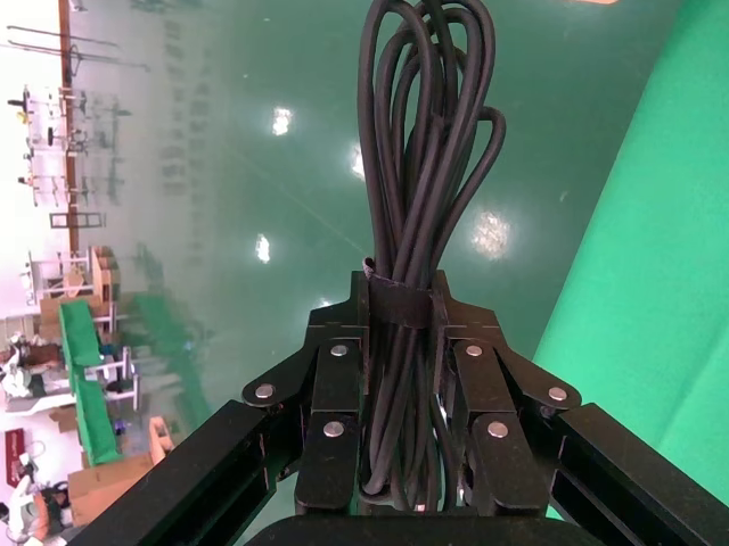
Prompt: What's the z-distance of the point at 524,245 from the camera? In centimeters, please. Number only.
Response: 44.4

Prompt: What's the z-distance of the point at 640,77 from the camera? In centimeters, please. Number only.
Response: 35.0

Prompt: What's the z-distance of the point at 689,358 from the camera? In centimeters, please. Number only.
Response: 34.3

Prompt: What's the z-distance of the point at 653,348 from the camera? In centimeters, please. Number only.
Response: 36.3

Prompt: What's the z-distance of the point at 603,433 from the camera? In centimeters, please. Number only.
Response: 9.5

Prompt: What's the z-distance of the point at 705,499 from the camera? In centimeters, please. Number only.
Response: 7.9

